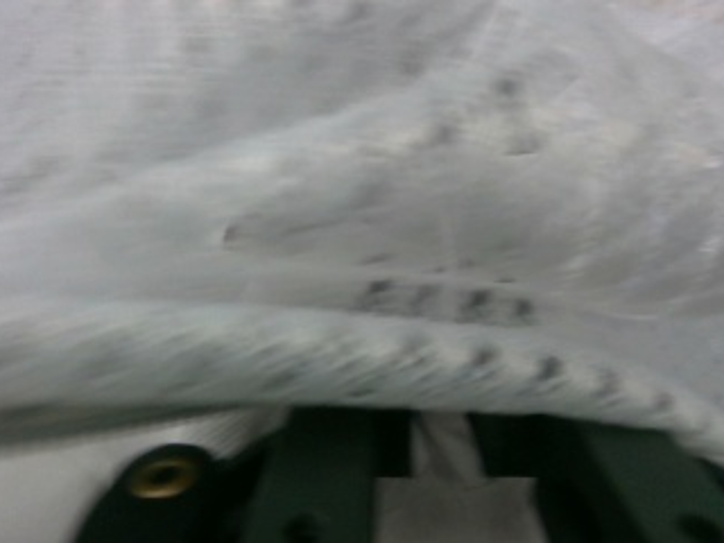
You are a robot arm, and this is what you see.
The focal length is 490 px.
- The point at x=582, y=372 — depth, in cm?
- around 6.5 centimetres
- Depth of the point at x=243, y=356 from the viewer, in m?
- around 0.065 metres
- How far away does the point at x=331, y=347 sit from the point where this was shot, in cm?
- around 6.5 centimetres
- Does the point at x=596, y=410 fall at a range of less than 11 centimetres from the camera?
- yes
